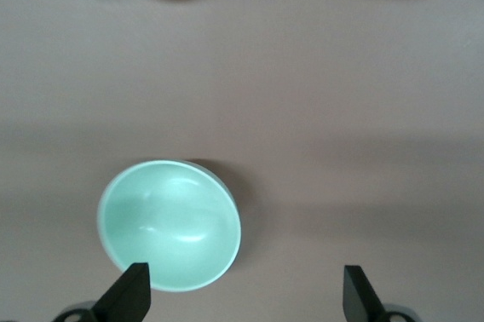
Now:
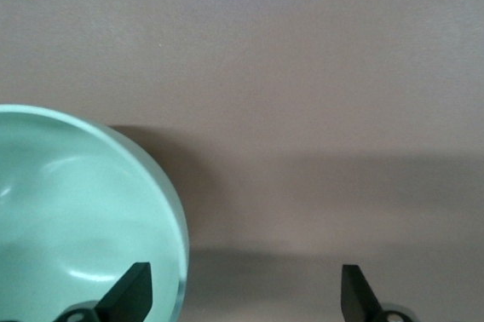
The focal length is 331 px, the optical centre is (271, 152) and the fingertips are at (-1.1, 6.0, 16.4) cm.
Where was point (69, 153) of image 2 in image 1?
[173, 176]
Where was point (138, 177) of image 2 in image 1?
[209, 186]
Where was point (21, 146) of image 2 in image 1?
[156, 174]
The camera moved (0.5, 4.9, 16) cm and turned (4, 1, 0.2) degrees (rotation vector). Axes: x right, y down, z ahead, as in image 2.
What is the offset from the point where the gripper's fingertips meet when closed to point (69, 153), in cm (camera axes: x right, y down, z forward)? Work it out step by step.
Match in image 1: (173, 176)
Lens distortion: small
With the camera's turn undone = (173, 176) rotated by (-4, -1, -0.2) degrees = (166, 200)
Shift in x = 166 - 69 = 97 px
Pixels from centre = 166 - 271 = -105 px
Depth = (focal length × move right - pixels from centre × move ahead) / shift = (331 × 0.5 - (-105) × 16) / 97 = (165.5 - (-1680)) / 97 = 1845.5 / 97 = 19.0 cm
Right of the camera = (x - centre x) × depth / focal length = (69 - 271) × 19.0 / 331 = -11.6 cm
Down from the camera = (y - centre y) × depth / focal length = (153 - 152) × 19.0 / 331 = 0.1 cm
Offset = (right, down, depth) - fingertips = (-11.6, 0.1, 19.0) - (-1.1, 6.0, 16.4) = (-10.5, -5.9, 2.6) cm
Between the fingers? no
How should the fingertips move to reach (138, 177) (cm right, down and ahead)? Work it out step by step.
Match in image 1: (209, 186)
Lens distortion: small
With the camera's turn undone = (209, 186) rotated by (-4, -1, -0.2) degrees = (203, 210)
Shift in x = 203 - 138 = 65 px
Pixels from centre = 203 - 271 = -68 px
Depth = (focal length × move right - pixels from centre × move ahead) / shift = (331 × 0.5 - (-68) × 16) / 65 = (165.5 - (-1088)) / 65 = 1253.5 / 65 = 19.3 cm
Right of the camera = (x - centre x) × depth / focal length = (138 - 271) × 19.3 / 331 = -7.8 cm
Down from the camera = (y - centre y) × depth / focal length = (177 - 152) × 19.3 / 331 = 1.5 cm
Offset = (right, down, depth) - fingertips = (-7.8, 1.5, 19.3) - (-1.1, 6.0, 16.4) = (-6.7, -4.5, 2.9) cm
Between the fingers? no
